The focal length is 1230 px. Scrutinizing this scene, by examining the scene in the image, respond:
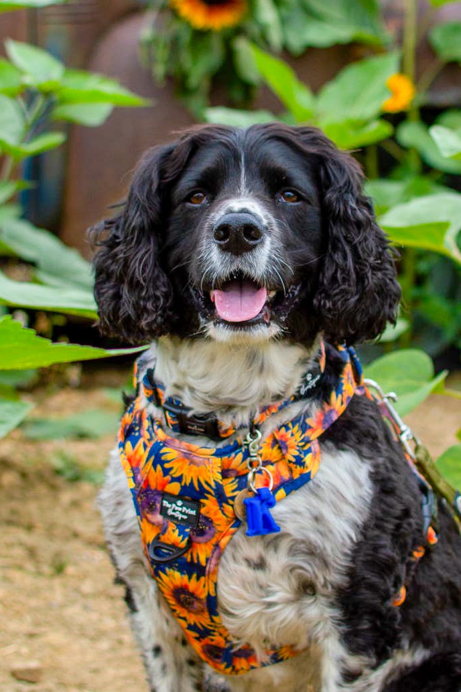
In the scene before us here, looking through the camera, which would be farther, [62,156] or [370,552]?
[62,156]

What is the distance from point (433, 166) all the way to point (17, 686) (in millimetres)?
2999

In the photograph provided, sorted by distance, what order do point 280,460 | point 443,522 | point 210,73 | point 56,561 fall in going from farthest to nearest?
point 210,73 → point 56,561 → point 443,522 → point 280,460

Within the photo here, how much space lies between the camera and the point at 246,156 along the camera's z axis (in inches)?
93.7

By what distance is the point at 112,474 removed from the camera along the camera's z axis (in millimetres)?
2564

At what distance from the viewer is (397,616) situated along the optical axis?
243 centimetres

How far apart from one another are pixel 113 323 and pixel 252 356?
0.29 metres

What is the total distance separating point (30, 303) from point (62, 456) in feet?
8.18

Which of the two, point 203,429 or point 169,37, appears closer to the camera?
point 203,429

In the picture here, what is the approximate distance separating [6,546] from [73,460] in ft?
2.09

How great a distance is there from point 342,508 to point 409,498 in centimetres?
22

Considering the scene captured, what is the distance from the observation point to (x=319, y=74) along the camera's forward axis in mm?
5310

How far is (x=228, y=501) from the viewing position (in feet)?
7.62

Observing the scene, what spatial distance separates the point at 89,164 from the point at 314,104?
1.18 metres

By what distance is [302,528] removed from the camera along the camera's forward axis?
2.32 m

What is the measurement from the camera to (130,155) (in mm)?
5131

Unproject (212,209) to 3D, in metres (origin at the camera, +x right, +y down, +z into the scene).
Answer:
(-0.03, -0.26, 2.33)

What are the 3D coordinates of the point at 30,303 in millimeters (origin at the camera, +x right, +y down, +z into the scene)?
(-372, -80, 2298)

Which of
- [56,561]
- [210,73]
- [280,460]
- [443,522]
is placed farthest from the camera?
[210,73]

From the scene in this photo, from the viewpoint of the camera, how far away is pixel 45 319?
216 inches

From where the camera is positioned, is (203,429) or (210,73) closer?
(203,429)

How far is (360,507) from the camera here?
236 centimetres

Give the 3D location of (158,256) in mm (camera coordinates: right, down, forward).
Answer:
(-142, -177, 2426)
